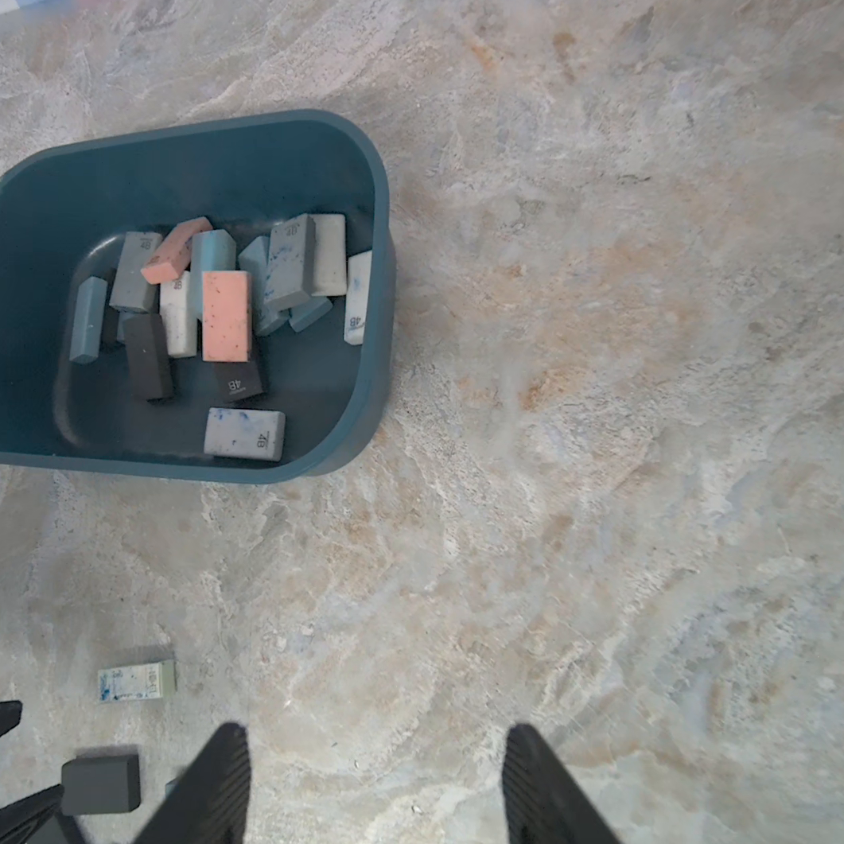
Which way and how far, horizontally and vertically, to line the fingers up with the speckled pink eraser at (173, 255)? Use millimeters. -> 118 mm left, 44 mm up
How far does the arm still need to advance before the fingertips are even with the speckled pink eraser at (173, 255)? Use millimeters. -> Approx. 250 mm
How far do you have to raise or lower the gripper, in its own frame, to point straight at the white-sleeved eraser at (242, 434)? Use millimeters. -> 36 mm down
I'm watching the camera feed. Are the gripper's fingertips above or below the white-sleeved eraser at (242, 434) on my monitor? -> Below
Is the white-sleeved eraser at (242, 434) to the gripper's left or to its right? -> Left
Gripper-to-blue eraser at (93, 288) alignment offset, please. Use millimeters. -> 170 mm left, 26 mm up
